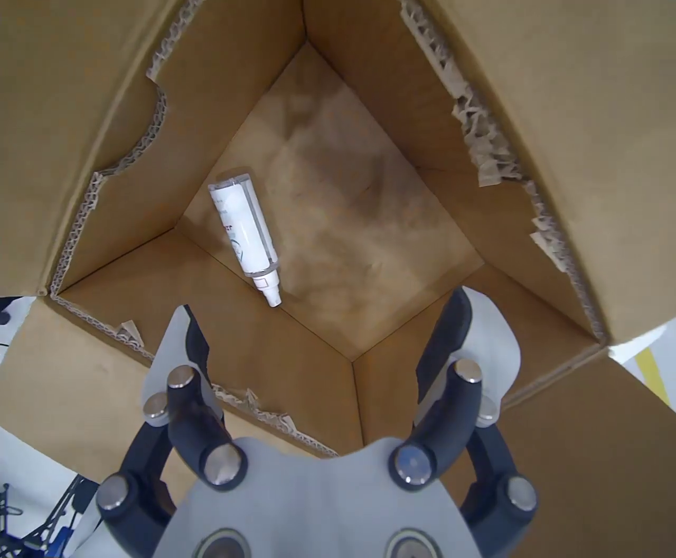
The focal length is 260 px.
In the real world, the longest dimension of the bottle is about 14.1 centimetres.
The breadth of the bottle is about 3.8 centimetres.
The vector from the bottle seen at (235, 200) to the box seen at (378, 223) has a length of 14.6 centimetres.
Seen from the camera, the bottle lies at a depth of 22.7 centimetres.
